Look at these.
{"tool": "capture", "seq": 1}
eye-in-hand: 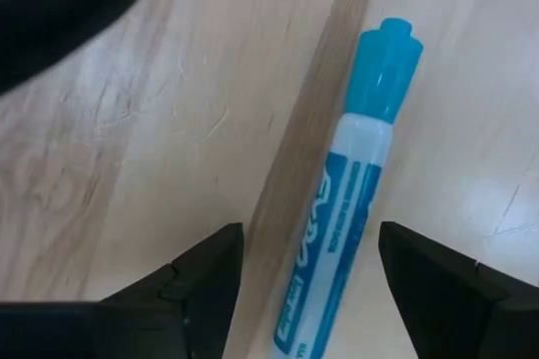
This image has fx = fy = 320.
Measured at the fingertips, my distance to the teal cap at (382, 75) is 2.2 inches.
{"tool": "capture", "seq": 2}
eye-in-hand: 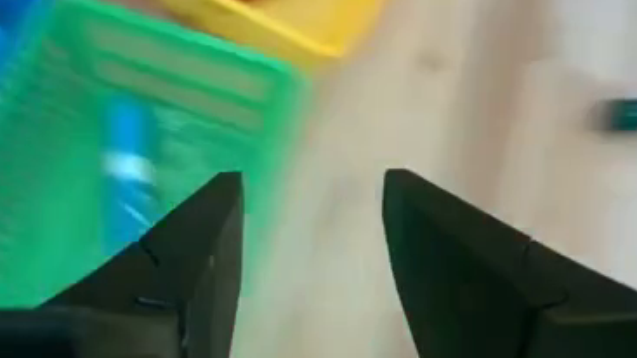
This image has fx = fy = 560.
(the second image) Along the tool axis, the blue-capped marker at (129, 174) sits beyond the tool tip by 4.6 inches.
